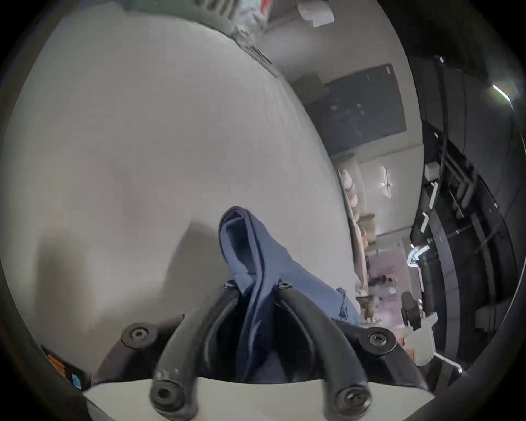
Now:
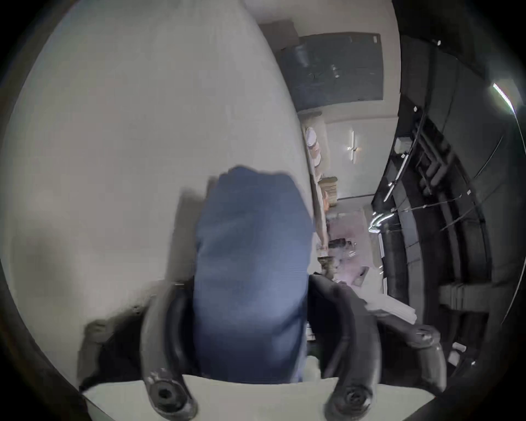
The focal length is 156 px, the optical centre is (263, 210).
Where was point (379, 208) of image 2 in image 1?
[417, 240]
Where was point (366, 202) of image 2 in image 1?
[404, 235]
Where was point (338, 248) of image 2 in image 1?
[377, 286]
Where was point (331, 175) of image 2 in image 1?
[368, 212]
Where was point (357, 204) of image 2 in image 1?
[396, 238]
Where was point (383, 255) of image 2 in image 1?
[423, 289]
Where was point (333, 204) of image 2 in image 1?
[372, 241]
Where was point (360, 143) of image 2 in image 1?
[393, 178]
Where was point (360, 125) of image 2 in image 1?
[389, 160]
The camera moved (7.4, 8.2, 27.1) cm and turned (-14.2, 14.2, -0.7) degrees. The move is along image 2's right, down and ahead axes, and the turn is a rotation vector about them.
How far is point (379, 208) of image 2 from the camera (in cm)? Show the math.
Same point in image 1: (417, 240)
Lens distortion: too large to triangulate
Depth ~ 512.5 cm
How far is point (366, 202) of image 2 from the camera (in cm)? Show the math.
Same point in image 1: (404, 235)
Lens distortion: too large to triangulate
Depth ~ 574.3 cm
